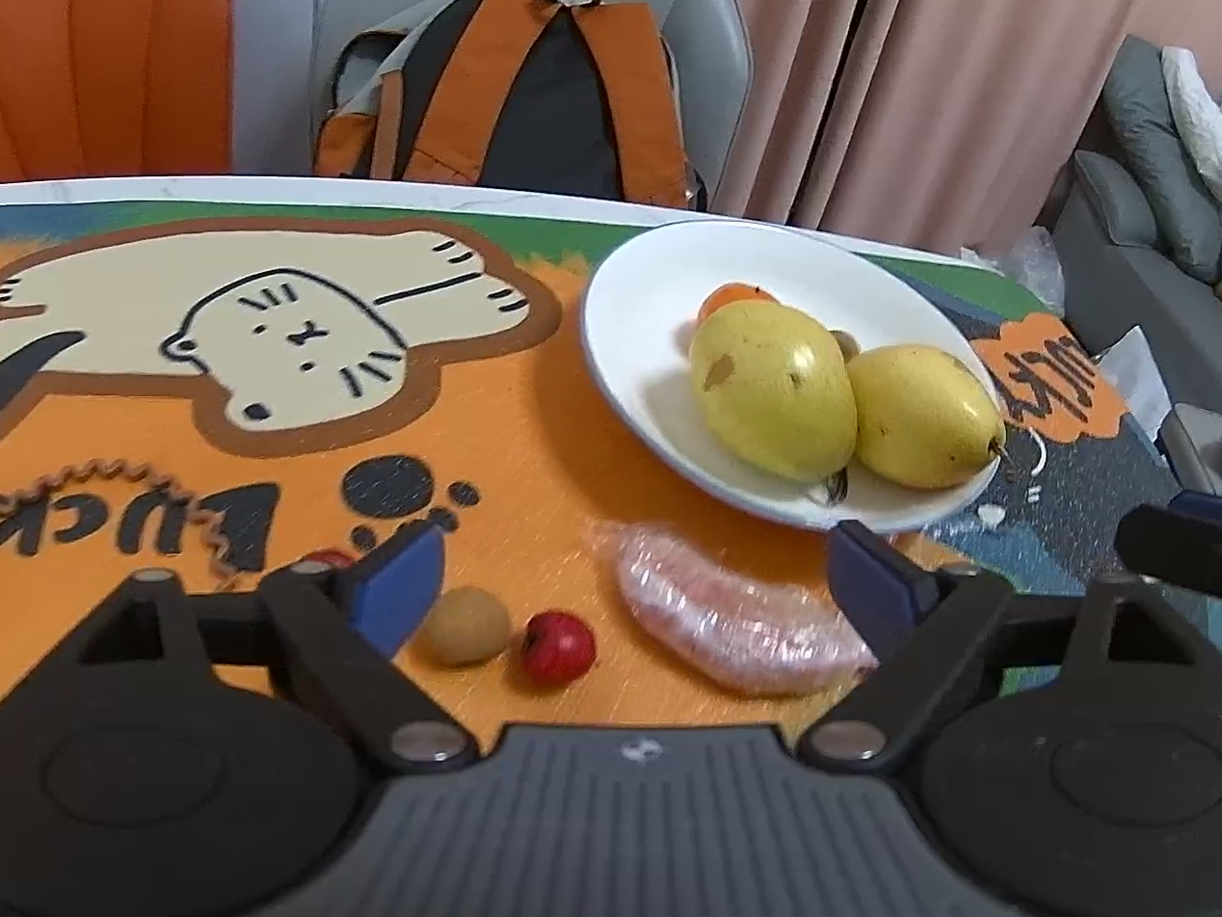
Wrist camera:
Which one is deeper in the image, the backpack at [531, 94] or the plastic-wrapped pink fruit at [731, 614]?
backpack
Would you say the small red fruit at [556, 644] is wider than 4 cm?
No.
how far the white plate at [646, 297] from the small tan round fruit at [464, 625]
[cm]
18.5
